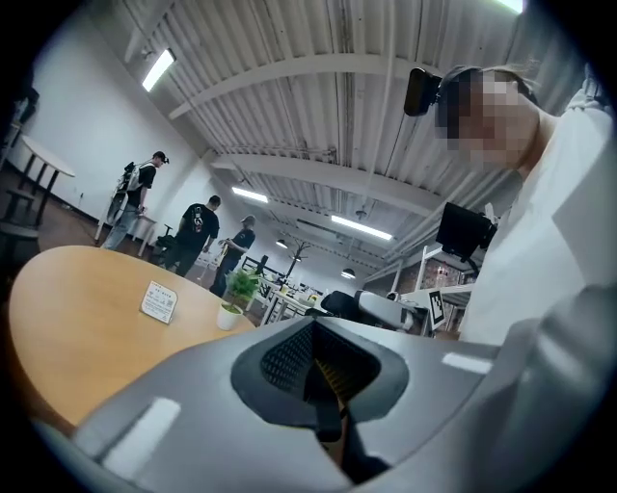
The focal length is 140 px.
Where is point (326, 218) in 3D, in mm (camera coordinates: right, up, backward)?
(499, 865, -4369)

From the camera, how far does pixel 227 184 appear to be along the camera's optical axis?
4225 millimetres

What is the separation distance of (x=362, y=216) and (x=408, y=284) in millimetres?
2047

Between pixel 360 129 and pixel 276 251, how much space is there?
440.9cm

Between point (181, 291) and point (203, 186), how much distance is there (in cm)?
413.9

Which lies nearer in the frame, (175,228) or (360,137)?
(360,137)

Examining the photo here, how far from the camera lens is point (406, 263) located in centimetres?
355.0

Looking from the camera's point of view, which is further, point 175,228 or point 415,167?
point 175,228

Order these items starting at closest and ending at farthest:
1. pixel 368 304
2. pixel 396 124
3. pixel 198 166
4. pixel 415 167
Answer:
pixel 368 304 < pixel 396 124 < pixel 415 167 < pixel 198 166

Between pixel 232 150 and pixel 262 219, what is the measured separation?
2.779 metres

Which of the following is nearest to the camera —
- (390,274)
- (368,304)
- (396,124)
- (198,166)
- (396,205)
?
(368,304)

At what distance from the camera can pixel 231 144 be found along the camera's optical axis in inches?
112.50

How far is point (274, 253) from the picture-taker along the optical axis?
515.2 cm

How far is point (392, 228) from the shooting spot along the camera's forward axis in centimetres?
341.5

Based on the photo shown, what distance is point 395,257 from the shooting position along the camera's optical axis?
3.903 metres

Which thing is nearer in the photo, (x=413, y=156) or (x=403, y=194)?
(x=413, y=156)

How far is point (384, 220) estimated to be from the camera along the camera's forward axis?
10.878ft

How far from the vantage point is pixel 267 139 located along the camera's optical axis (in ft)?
7.810

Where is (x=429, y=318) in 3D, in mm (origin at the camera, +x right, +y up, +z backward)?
(194, -117, -183)

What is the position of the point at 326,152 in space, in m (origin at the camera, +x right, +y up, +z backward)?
(0.277, 1.595, -2.213)

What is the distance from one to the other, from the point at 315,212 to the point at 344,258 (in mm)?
1957

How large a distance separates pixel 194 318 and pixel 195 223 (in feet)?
6.758

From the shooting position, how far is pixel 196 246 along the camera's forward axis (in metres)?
2.060
